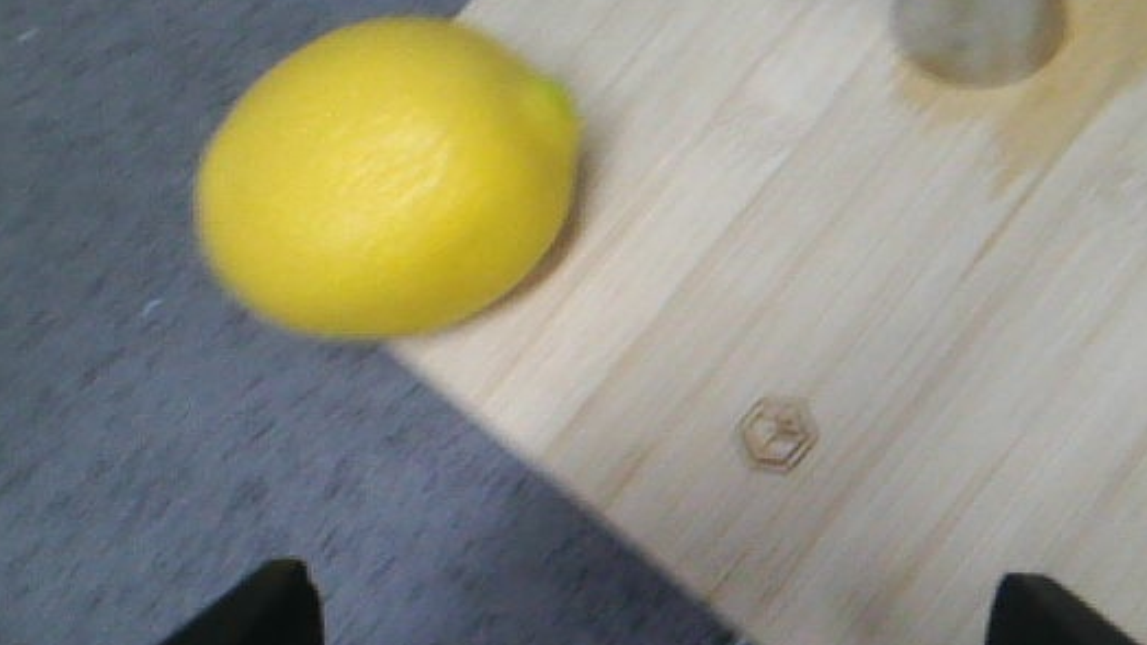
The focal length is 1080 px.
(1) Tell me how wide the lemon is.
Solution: 3.1 inches.
